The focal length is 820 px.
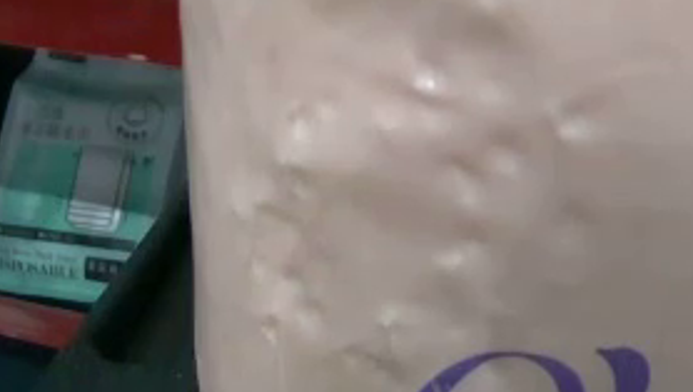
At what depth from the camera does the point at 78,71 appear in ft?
2.674

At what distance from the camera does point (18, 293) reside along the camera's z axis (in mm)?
798

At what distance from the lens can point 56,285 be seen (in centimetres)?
78.1

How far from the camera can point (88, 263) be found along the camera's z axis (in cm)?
77.4
